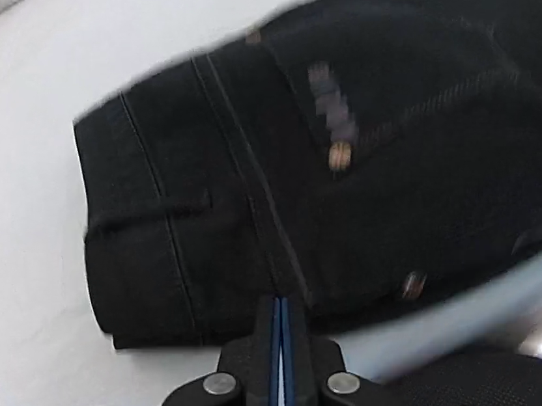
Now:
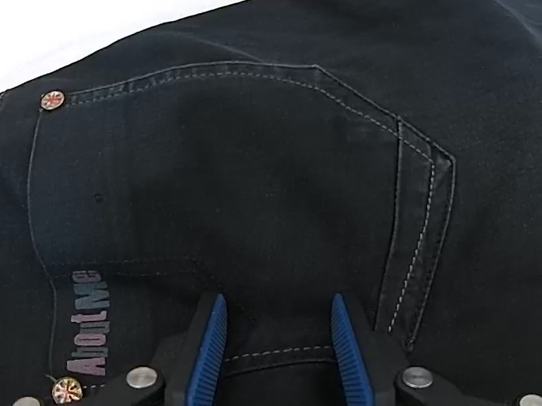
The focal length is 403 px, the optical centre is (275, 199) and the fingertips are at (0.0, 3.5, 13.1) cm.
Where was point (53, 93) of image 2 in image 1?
[253, 35]
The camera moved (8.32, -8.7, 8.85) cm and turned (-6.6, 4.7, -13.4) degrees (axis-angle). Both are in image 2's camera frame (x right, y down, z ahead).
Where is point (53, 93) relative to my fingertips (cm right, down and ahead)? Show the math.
Match in image 1: (253, 35)
Lens distortion: too large to triangulate
Estimated depth ~ 13.8 cm
Right of the camera ~ -8.8 cm
Down from the camera ~ -4.2 cm
Offset = (right, down, depth) - fingertips = (-8.8, -4.2, 13.8) - (0.0, 3.5, 13.1) = (-8.8, -7.7, 0.7) cm
Between the fingers? no
